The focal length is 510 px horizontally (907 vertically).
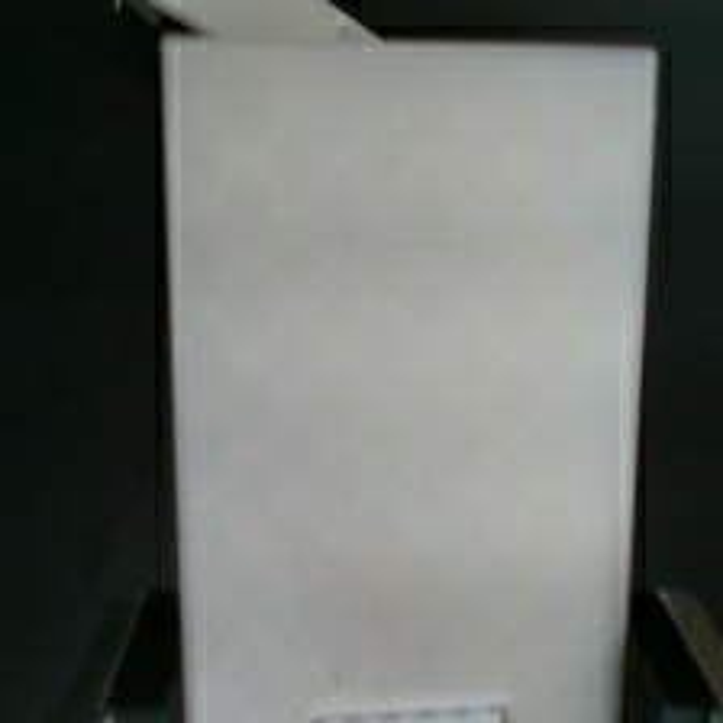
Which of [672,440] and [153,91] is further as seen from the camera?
[672,440]

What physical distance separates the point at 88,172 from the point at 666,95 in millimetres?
252

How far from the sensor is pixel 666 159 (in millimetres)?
236

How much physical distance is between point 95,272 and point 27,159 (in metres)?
0.035

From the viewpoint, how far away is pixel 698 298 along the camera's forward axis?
9.69 inches

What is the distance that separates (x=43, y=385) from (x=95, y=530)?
41 mm

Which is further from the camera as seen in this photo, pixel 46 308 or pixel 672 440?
pixel 672 440

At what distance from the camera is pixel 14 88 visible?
202 millimetres

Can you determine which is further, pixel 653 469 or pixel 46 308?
pixel 653 469

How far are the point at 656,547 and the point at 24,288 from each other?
301mm

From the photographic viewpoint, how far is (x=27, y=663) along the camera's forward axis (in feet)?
0.756

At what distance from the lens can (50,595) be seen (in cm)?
22.8

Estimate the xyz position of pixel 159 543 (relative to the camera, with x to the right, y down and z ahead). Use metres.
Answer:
(-0.094, 0.048, 0.231)

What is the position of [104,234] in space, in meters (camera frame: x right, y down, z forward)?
(-0.109, -0.028, 0.213)

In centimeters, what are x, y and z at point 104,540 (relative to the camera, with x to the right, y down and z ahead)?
(-11.7, 4.6, 22.8)

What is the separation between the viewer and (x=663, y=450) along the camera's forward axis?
9.99 inches

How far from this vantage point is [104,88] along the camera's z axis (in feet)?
0.677

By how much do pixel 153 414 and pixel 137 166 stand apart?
6.0cm

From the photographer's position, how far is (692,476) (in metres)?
0.257

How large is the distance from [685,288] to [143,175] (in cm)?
24.9

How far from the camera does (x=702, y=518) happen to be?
10.27 inches
